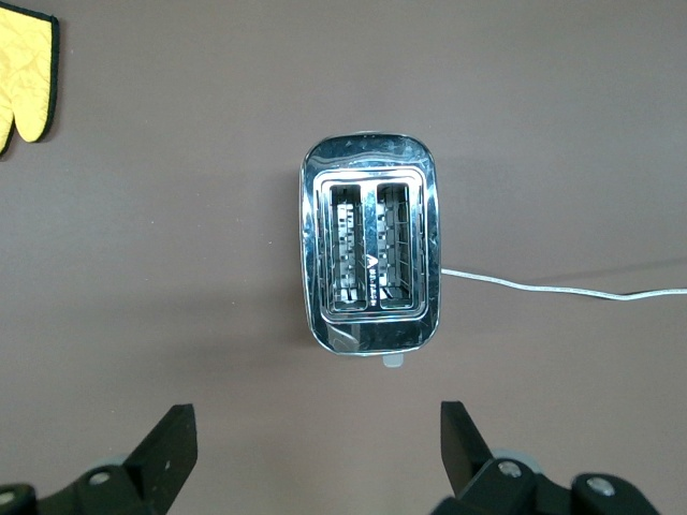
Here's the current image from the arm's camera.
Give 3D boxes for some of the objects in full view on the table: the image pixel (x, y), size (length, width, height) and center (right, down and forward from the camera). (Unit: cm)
1. silver toaster: [370, 234], [24.2, 15.1, 18.4], [3.0, -1.9, 54.8] cm

